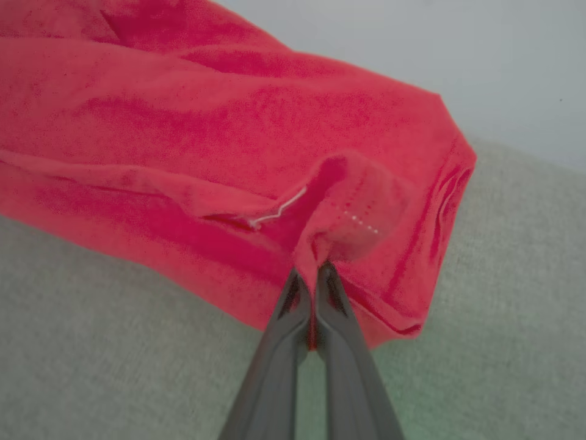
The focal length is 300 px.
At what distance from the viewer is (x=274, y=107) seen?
18.8 cm

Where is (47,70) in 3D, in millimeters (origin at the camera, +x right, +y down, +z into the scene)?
(-160, -97, 198)

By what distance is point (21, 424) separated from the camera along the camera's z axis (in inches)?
5.21

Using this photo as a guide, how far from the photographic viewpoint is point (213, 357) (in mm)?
144

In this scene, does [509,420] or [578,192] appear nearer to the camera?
[509,420]

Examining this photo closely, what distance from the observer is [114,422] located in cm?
13.3

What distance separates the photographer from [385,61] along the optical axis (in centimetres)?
34.6

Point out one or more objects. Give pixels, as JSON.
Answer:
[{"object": "shirt", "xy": [371, 110]}]

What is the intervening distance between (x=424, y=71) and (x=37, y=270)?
39.0 centimetres

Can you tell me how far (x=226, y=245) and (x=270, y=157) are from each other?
0.208 ft

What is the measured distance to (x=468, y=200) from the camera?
0.19m

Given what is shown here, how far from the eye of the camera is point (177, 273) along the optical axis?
0.503 feet

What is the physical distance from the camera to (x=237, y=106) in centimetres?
18.9

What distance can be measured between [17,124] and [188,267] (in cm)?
15.6

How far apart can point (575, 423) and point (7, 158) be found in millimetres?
336

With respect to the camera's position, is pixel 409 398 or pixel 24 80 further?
pixel 24 80

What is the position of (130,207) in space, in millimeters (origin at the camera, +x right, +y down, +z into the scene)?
(-86, -6, 164)
